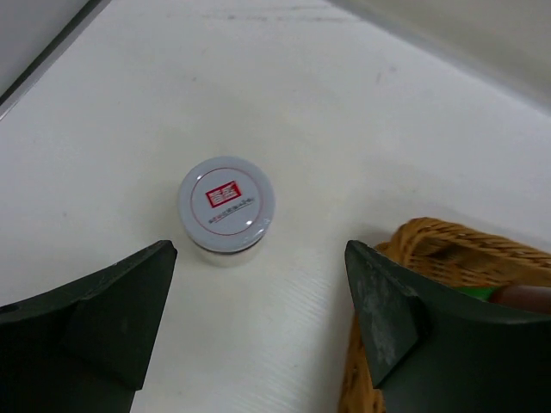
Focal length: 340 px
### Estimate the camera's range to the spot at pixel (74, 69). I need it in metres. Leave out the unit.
0.325

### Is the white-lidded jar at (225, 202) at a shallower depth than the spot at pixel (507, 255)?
Yep.

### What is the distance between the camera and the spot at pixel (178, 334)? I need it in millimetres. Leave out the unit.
273

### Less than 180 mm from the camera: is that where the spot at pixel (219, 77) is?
Nope.

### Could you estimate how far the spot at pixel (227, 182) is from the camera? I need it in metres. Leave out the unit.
0.213

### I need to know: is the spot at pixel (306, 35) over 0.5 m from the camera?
Nope.

